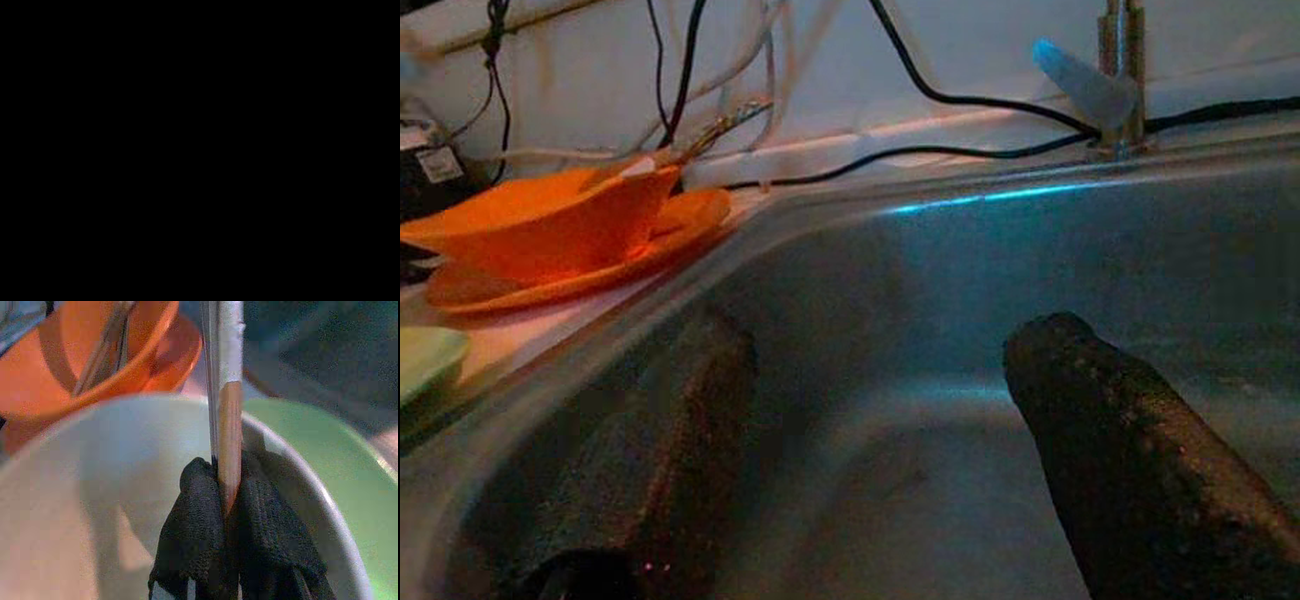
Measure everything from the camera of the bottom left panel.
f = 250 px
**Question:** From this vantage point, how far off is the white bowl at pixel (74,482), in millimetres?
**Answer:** 124 millimetres

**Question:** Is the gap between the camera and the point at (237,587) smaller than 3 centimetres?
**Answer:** No

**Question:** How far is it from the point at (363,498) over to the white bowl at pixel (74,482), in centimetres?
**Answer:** 14.9 centimetres

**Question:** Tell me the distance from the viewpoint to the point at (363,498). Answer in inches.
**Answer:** 5.1 inches

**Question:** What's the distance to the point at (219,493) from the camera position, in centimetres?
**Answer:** 7.6 centimetres

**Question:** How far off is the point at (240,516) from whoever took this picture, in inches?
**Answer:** 2.8 inches

